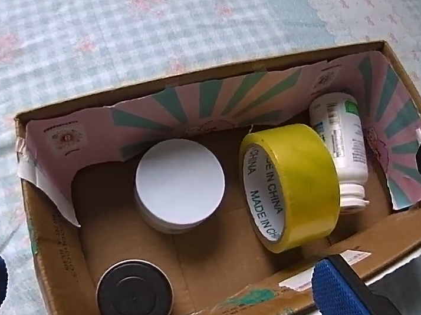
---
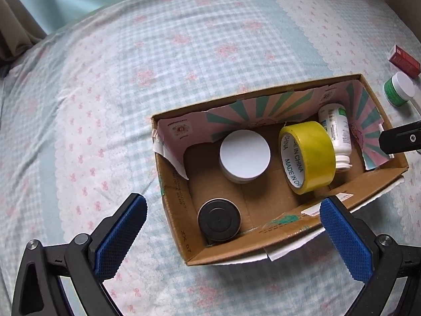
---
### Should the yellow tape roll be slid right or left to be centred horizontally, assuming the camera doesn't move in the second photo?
left

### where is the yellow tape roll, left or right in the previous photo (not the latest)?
right

